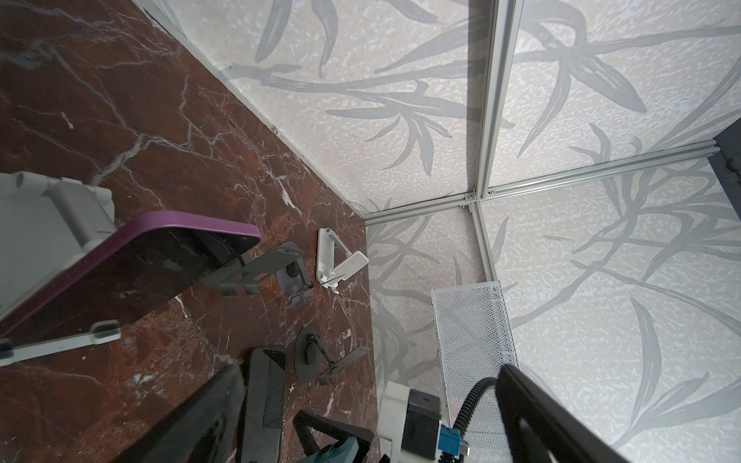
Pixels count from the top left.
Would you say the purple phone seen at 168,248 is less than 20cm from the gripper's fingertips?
yep

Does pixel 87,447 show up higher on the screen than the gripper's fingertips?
nope

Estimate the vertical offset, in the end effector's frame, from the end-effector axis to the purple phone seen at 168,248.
2.3cm up

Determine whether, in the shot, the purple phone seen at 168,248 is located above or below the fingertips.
above

